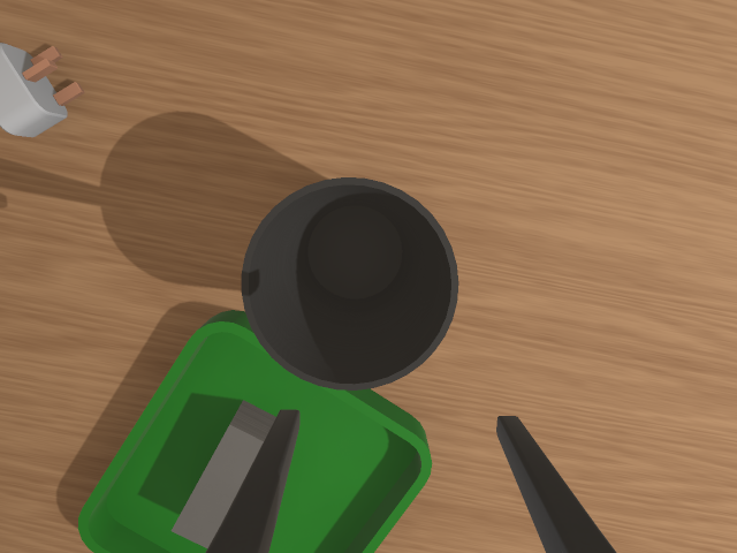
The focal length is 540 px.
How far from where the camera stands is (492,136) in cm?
32.2

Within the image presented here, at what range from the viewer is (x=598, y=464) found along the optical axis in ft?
1.183

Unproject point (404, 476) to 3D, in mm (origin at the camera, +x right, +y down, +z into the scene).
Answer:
(24, 130, 352)

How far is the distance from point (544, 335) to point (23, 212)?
33.1 centimetres

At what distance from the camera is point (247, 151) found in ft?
1.060

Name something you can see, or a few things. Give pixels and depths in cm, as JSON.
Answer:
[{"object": "charger", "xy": [31, 91], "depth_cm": 28.9}, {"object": "block", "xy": [223, 475], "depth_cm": 31.9}, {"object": "cup", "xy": [349, 283], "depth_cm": 33.4}, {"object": "tray", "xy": [327, 471], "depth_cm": 35.7}]

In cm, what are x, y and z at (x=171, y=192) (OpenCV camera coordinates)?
(-11.9, -5.1, 32.7)

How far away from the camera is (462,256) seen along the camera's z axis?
0.335 m

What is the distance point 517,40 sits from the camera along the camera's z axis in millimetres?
312

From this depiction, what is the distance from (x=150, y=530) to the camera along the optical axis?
1.196 ft

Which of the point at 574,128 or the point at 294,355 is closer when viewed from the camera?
the point at 294,355

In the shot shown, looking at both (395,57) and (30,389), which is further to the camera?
(30,389)

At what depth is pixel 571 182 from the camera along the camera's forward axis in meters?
0.327

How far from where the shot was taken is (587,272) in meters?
0.337

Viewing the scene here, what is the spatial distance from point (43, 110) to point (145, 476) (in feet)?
0.764

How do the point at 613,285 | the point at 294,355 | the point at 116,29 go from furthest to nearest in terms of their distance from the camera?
1. the point at 613,285
2. the point at 116,29
3. the point at 294,355

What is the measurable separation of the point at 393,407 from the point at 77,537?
0.770ft

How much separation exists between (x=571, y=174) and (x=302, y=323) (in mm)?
186
